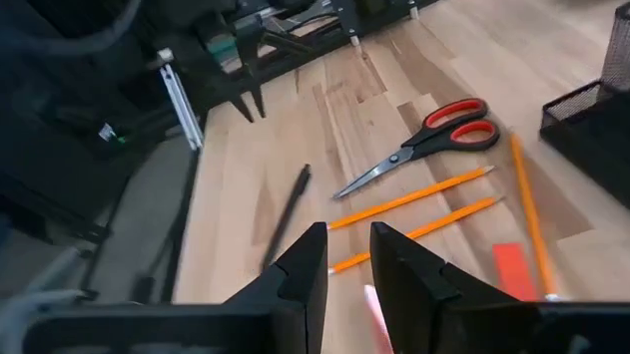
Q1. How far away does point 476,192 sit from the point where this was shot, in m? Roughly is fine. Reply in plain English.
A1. The distance from the camera to point 476,192 is 0.30 m.

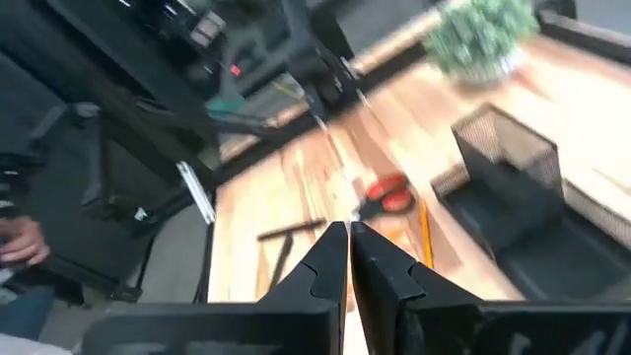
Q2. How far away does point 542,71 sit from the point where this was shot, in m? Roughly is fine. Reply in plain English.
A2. The distance from the camera to point 542,71 is 0.50 m.

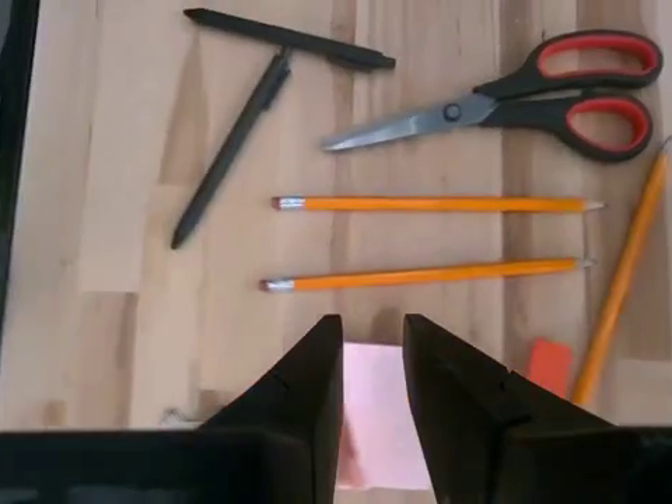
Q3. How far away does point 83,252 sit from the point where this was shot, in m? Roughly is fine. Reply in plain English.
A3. The distance from the camera to point 83,252 is 0.29 m.

